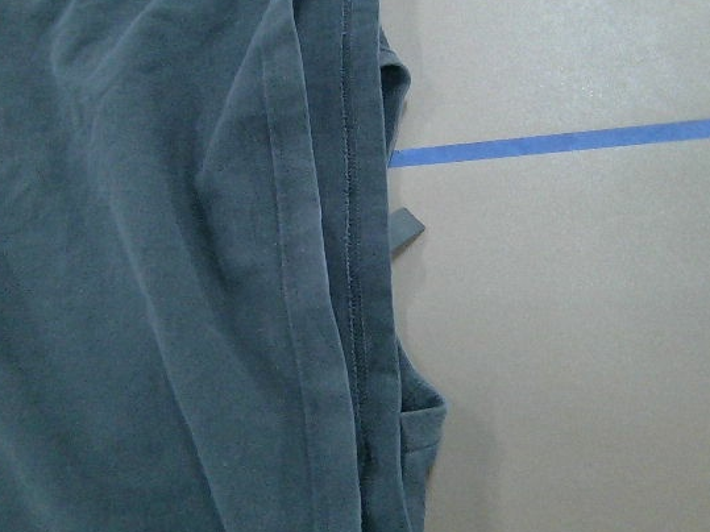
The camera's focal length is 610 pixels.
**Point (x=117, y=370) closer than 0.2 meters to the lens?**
No

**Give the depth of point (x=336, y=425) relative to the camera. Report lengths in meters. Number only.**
0.27

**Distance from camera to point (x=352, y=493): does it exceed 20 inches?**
No

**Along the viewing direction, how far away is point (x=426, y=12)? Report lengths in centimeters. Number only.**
35

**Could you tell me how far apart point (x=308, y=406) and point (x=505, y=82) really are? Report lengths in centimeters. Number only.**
20

